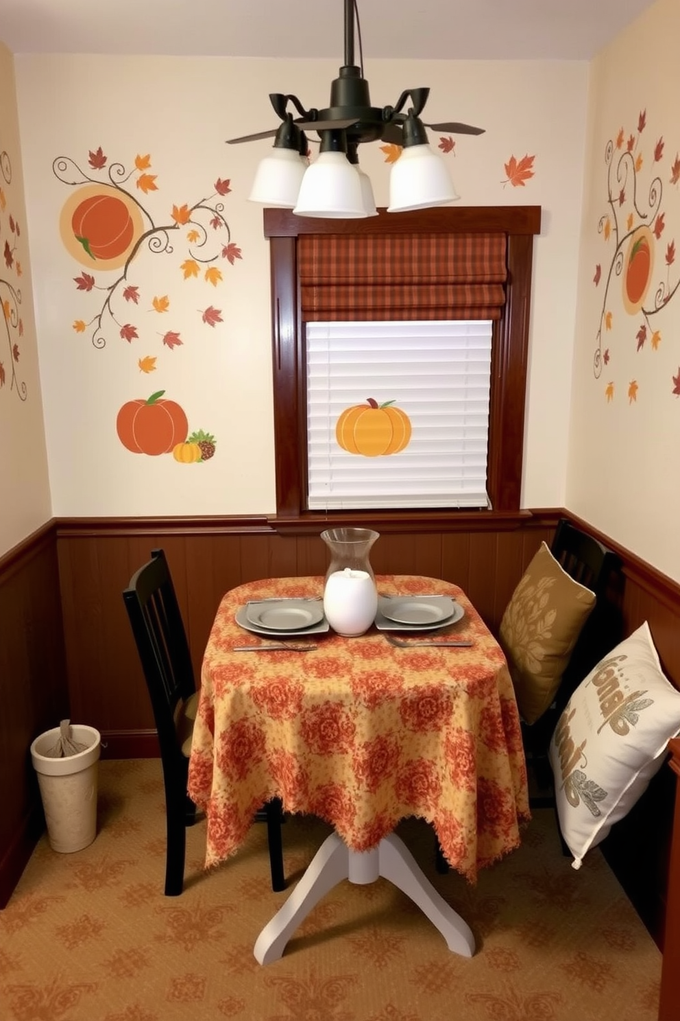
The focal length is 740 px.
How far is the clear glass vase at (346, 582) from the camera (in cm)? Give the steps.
Opposite edges: (349, 527), (349, 637)
Physical size ≈ 29.5 cm
Apparent size = 637 - 527 = 110 px
Depth = focal length * physical size / apparent size = 740 * 29.5 / 110 = 198.5 cm
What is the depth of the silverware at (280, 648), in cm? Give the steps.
Opposite edges: (233, 648), (317, 647)
Physical size ≈ 21.8 cm
Apparent size = sqrt((317 - 233)^2 + (648 - 647)^2) = 84 px
Depth = focal length * physical size / apparent size = 740 * 21.8 / 84 = 192.0 cm
